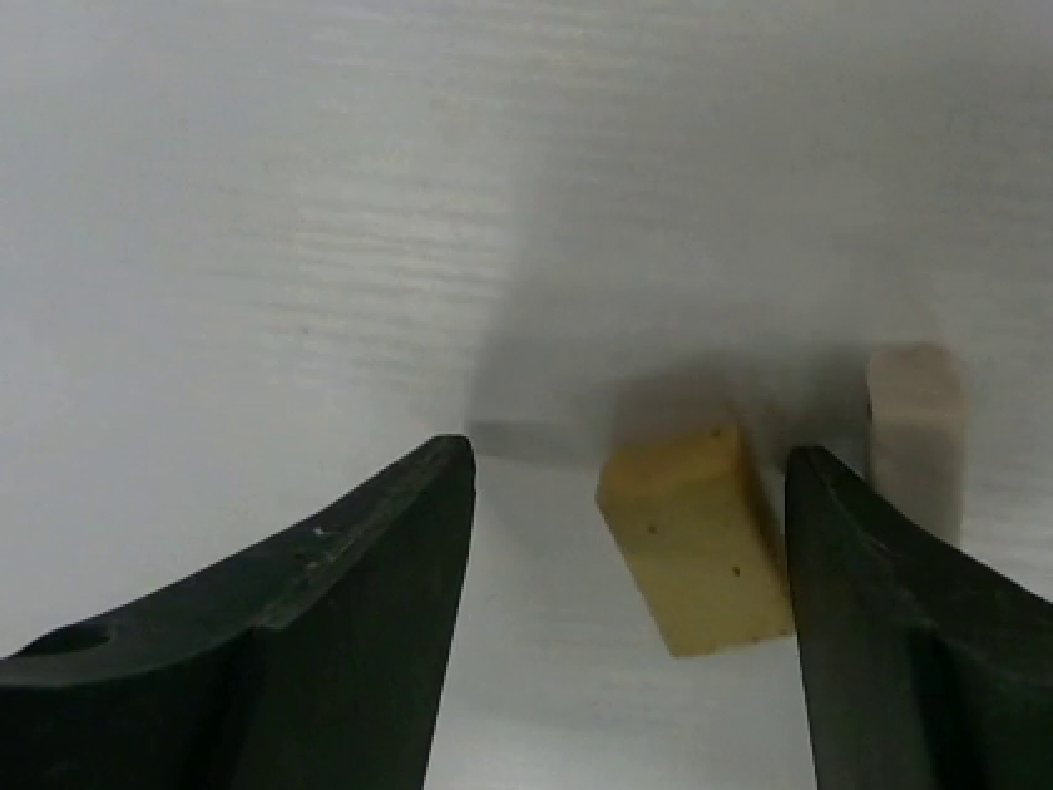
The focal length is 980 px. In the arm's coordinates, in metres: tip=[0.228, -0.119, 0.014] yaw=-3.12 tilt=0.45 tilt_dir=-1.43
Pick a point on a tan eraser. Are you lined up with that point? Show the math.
Tan eraser: at (683, 507)
Going straight down, the gripper lands at: (623, 460)
Error right in the picture ~ 0.009 m
Error up in the picture ~ 0.001 m
Picture right, in the arm's axes = (cos(yaw), sin(yaw)) = (cos(-3.12), sin(-3.12)) = (-1.000, -0.022)
Picture up, in the arm's axes = (-sin(yaw), cos(yaw)) = (0.022, -1.000)
Move = error right * picture right + error up * picture up = 0.009 * (-1.000, -0.022) + 0.001 * (0.022, -1.000) = (-0.009, -0.001) m
New position = tip + move = (0.228, -0.119) + (-0.009, -0.001) = (0.219, -0.120) m
Length of the move = sqrt((-0.009)**2 + (-0.001)**2) = 0.009 m
Lined up (within 0.02 m)? 0.009 < 0.02, so yes
